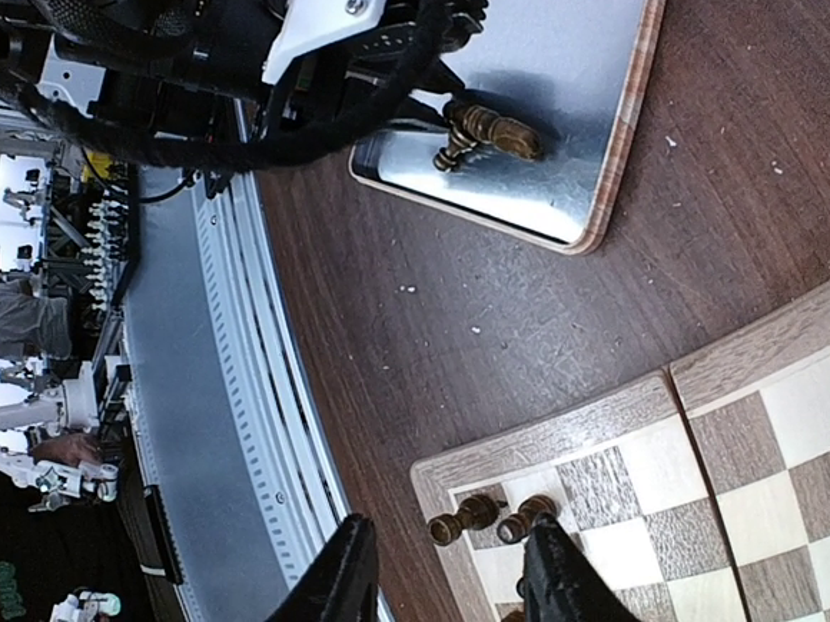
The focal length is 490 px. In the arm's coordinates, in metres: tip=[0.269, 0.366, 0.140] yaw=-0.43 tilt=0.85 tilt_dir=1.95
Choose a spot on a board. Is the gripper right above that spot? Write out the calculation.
Board: pixel (613, 458)
Going straight down, the gripper lands at: (616, 443)
Error right in the picture ≈ -0.002 m
Error up in the picture ≈ -0.006 m
Picture right, in the arm's axes = (cos(yaw), sin(yaw)) = (cos(-0.43), sin(-0.43)) = (0.909, -0.417)
Picture up, in the arm's axes = (-sin(yaw), cos(yaw)) = (0.417, 0.909)
Move = error right * picture right + error up * picture up = -0.002 * (0.909, -0.417) + (-0.006) * (0.417, 0.909) = (-0.004, -0.005) m
Goal = tip + move = (0.269, 0.366) + (-0.004, -0.005) = (0.265, 0.361) m
Length of the move = sqrt((-0.004)^2 + (-0.005)^2) = 0.006 m
Lined up (within 0.02 m)? 0.006 < 0.02, so yes
